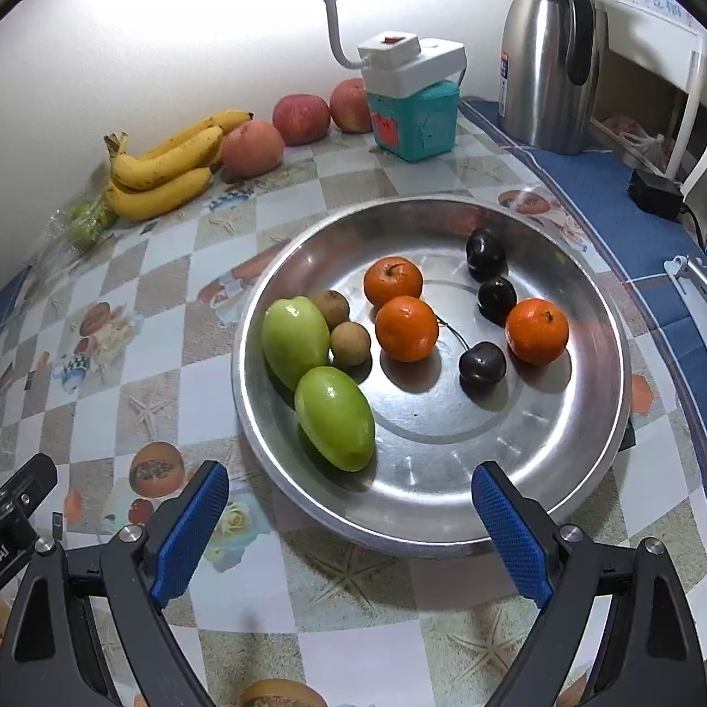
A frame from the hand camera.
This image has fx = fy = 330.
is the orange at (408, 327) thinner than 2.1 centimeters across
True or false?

false

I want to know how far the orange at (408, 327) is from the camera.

~17.4 centimeters

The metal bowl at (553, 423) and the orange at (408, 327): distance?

~10.3 centimeters

